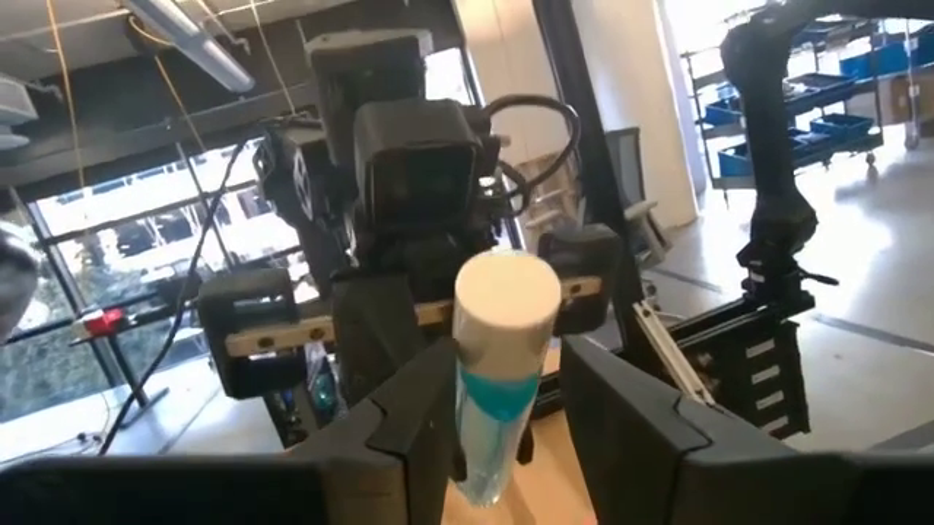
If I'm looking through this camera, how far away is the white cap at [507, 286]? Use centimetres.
Approx. 10.0 centimetres
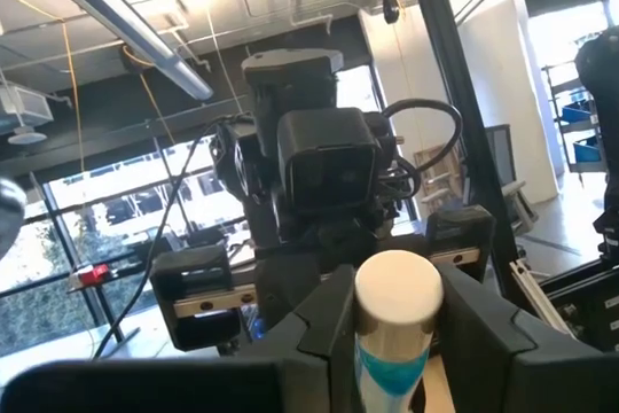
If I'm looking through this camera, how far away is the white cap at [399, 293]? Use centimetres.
Approx. 9.0 centimetres
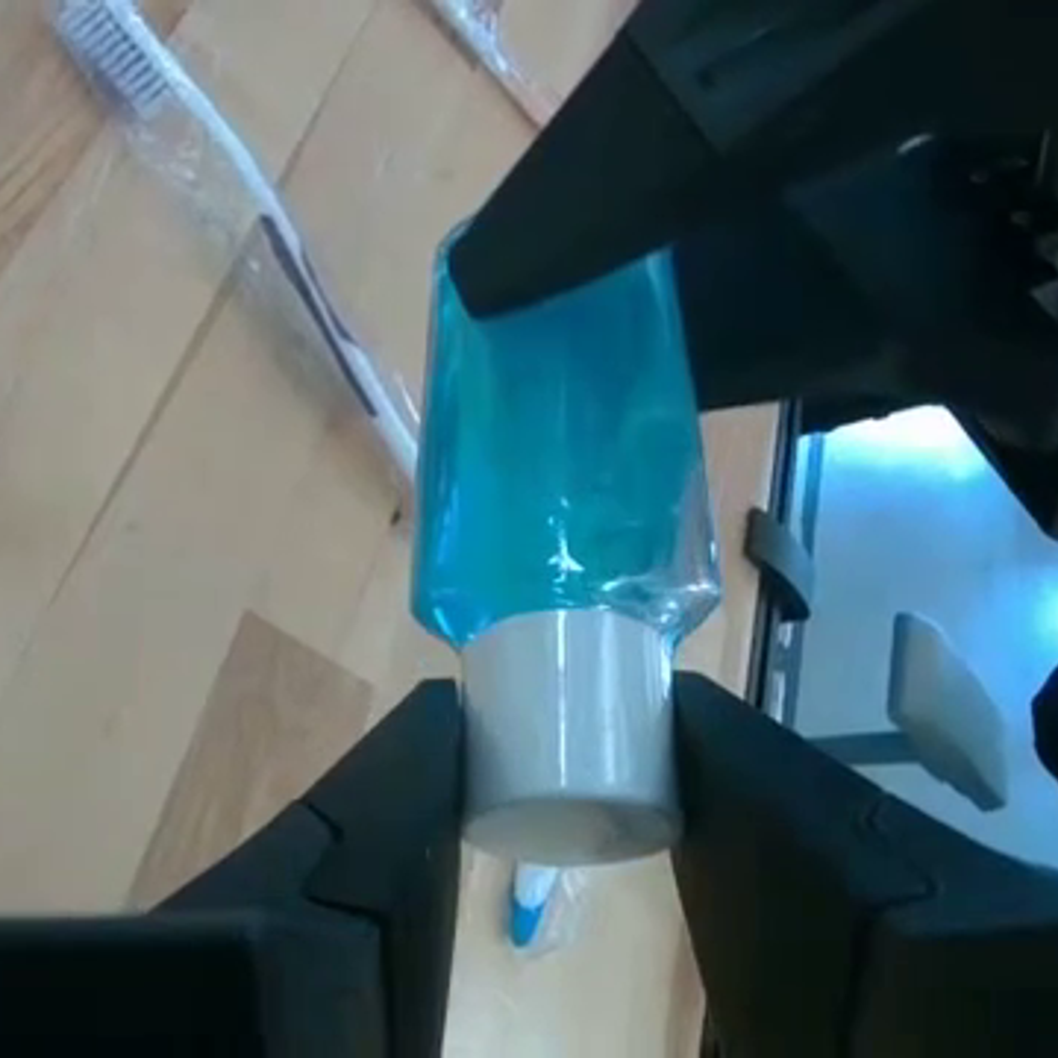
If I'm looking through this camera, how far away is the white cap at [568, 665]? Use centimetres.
Approx. 9.2 centimetres
